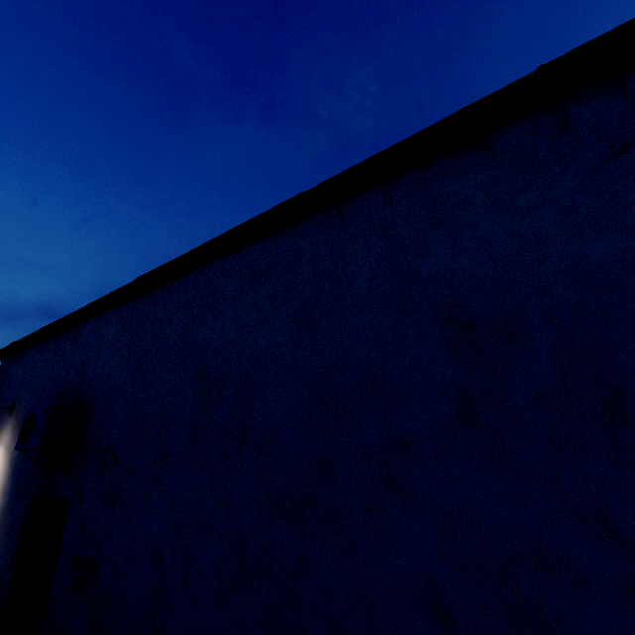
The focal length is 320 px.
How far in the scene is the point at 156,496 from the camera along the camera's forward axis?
10.3ft

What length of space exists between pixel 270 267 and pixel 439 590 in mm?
2774

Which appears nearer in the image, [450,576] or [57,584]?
[450,576]

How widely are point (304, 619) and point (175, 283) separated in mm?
3684

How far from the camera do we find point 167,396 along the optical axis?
3.54 metres

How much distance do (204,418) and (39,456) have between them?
144 inches

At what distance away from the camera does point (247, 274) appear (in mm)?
3434

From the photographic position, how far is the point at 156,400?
3.62 meters

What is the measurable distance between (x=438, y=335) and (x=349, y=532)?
55.4 inches

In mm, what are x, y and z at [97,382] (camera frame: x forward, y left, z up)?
(4496, 3112, -920)

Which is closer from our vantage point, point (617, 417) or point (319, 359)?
point (617, 417)

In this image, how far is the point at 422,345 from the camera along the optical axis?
2178 millimetres

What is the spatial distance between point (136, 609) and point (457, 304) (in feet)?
12.4

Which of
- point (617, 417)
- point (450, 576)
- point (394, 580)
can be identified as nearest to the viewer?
point (617, 417)

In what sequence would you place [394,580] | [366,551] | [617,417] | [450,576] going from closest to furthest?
[617,417]
[450,576]
[394,580]
[366,551]

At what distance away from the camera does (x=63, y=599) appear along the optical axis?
343 cm

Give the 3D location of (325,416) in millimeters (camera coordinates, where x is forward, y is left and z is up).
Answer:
(2408, -64, -749)

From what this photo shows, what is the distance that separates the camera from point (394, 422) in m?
2.12

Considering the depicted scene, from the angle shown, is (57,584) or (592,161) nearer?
(592,161)

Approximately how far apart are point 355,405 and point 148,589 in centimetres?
258

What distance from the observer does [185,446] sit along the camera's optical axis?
3133 millimetres

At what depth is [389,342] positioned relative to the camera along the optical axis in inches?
91.0

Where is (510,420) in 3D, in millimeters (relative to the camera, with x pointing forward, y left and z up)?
(1782, -1083, -576)
